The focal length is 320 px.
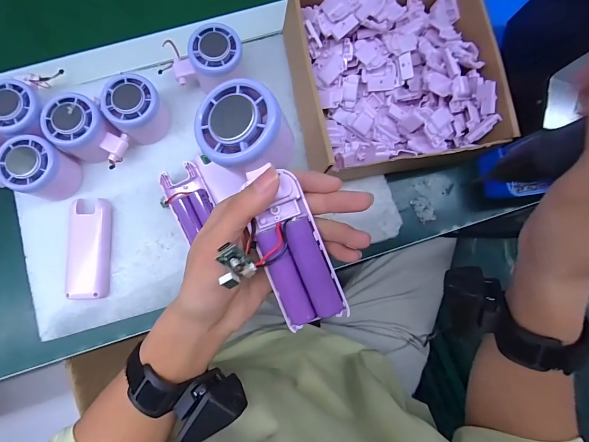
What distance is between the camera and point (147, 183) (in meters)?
0.344

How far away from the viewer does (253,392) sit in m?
0.317

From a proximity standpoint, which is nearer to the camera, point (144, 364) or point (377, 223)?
point (144, 364)

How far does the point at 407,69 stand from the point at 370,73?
39 mm

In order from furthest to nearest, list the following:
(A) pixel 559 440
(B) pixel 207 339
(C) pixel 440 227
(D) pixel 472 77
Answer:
(C) pixel 440 227, (D) pixel 472 77, (A) pixel 559 440, (B) pixel 207 339

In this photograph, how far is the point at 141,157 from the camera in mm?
345

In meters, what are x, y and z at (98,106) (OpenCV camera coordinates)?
(-0.196, -0.114, 0.299)

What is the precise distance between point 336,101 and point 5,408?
2.874ft

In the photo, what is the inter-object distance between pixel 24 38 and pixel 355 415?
83.6 centimetres

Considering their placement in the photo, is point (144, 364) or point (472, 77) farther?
point (472, 77)

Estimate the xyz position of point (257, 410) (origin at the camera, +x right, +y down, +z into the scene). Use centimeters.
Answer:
(-3.5, 17.4, 29.3)

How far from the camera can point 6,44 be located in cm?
54.1

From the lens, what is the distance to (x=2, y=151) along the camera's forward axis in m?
0.278

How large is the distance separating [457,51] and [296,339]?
0.387 m

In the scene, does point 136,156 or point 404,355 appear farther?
point 404,355

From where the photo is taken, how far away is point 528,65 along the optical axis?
14.41 inches

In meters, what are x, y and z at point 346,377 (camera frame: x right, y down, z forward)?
(0.061, 0.189, 0.397)

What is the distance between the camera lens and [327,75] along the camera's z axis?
342mm

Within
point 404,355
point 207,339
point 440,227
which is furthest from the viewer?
point 404,355

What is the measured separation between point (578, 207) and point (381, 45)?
0.824 feet

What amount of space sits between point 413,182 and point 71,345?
425 mm

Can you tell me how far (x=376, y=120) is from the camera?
0.354 meters

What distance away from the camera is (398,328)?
0.505 m
